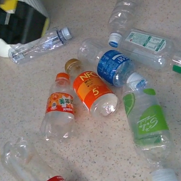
**Question:** How far is it, along the gripper's heading, from the fingertips to the green-labelled bottle at 147,125, in inches?
**Answer:** 5.9 in.

**Question:** The orange-labelled bottle at 91,91: how far in front of the fingers, along the direction the hand points, in inches?
**Answer:** 8.9 in.

**Question:** The green-labelled bottle at 147,125 sits on which side of the fingers, left or right?
**Answer:** Right.

**Question:** Gripper aimed at the orange-labelled bottle at 91,91, within 2 in? Reply YES or NO.
**Answer:** NO.

